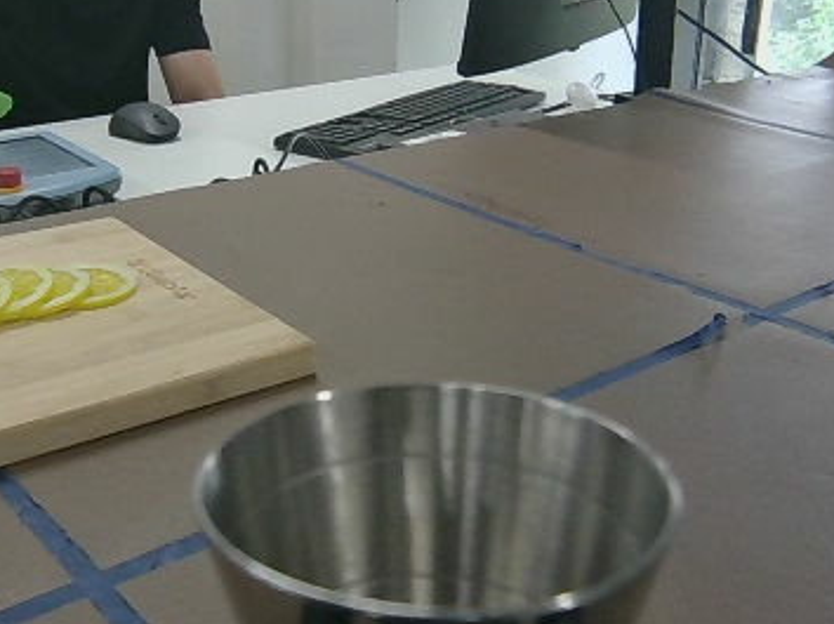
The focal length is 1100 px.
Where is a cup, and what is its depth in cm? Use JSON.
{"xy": [441, 549], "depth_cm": 13.3}
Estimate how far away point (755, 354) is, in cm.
55.1
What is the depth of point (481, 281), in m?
0.647
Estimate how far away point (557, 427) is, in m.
0.127
